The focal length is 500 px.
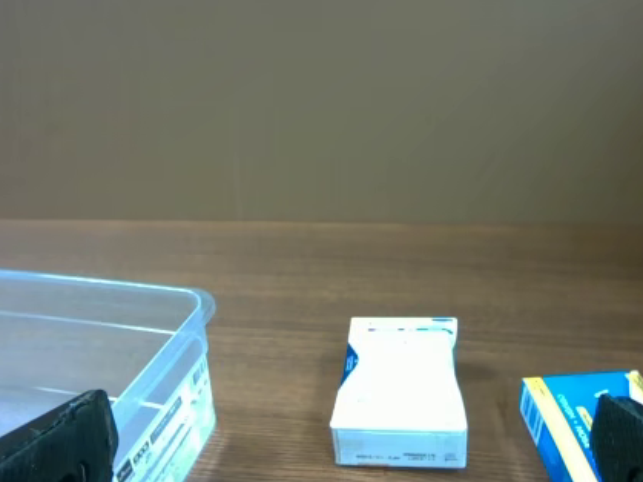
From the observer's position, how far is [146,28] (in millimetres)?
569

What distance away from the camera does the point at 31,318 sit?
1.204 feet

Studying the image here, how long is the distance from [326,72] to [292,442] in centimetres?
39.5

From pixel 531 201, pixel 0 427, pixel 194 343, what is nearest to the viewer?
pixel 194 343

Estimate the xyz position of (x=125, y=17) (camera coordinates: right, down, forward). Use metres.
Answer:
(-0.216, -0.248, 0.568)

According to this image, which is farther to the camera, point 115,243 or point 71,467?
point 115,243

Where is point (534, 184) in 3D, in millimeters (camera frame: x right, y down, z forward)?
(258, -68, 579)

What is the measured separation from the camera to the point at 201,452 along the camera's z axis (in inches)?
12.99

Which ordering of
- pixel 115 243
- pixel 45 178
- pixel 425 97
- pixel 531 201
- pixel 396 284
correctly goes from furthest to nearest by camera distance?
pixel 45 178, pixel 115 243, pixel 531 201, pixel 425 97, pixel 396 284

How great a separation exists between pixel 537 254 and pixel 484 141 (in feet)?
0.470

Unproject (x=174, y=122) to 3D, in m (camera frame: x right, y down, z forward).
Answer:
(-0.176, -0.144, 0.616)

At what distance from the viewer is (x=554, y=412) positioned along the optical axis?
0.295m

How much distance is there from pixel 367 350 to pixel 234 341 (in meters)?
0.139

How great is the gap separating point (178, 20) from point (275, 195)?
0.225m

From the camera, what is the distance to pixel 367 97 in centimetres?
56.4

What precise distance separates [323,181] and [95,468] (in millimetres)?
543

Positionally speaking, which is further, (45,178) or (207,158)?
(45,178)

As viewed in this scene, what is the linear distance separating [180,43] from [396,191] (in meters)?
0.301

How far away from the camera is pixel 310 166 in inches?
24.17

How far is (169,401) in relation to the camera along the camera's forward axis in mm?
275

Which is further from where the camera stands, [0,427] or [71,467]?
[0,427]

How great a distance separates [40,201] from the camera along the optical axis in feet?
2.300

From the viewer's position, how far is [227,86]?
58.5 centimetres
